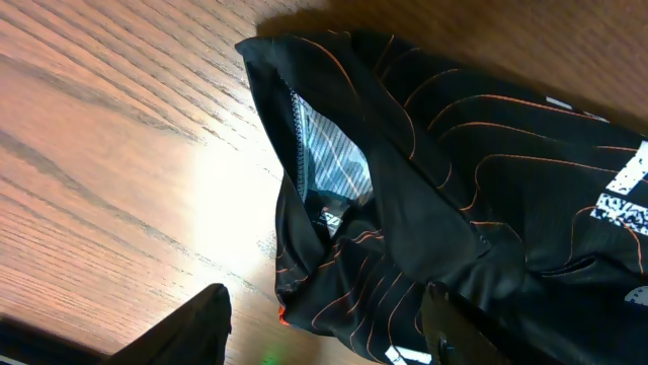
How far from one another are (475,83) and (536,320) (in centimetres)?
12.1

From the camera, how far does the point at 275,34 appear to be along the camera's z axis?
0.440 ft

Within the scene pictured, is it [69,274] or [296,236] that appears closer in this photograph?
[296,236]

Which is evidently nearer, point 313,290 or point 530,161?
point 530,161

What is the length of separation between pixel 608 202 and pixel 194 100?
19.7cm

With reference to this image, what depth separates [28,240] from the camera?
0.194m

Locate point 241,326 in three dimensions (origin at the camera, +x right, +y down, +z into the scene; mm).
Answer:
(-56, 96, 218)

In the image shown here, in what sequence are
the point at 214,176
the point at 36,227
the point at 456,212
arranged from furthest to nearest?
the point at 36,227
the point at 214,176
the point at 456,212

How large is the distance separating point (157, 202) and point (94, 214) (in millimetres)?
40

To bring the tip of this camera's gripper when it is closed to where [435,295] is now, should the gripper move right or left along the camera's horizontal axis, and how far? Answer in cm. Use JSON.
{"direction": "right", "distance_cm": 3.0}

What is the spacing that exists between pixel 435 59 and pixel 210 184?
12.1cm

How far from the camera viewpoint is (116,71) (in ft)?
0.473

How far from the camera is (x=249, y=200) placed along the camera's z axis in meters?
0.172

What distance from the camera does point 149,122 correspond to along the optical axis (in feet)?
0.507

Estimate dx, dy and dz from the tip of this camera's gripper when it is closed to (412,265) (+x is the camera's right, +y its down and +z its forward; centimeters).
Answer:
(4.1, 0.4, 5.5)

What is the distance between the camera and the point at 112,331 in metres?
0.229

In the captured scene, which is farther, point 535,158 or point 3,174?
point 3,174

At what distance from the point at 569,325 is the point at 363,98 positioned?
5.96 inches

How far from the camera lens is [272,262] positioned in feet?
0.624

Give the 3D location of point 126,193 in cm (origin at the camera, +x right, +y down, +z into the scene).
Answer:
(-10.7, 0.5, 17.4)

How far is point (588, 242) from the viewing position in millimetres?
160

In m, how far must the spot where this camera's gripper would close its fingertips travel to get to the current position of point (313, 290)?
0.083

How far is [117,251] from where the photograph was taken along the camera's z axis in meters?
0.194

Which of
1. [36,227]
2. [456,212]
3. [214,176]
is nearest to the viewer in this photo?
[456,212]

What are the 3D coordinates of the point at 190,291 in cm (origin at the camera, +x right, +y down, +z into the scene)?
(-8.5, 6.8, 20.6)

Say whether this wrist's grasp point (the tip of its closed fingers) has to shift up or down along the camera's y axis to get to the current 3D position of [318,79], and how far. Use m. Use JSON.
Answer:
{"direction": "up", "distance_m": 0.072}

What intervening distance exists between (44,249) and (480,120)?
254 millimetres
